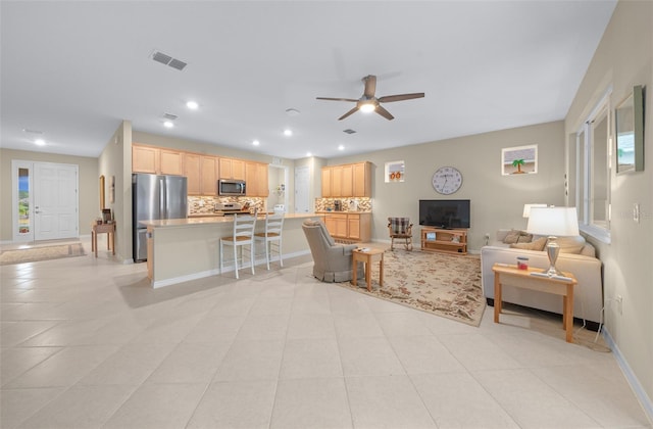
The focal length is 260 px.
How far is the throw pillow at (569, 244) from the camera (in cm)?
280.5
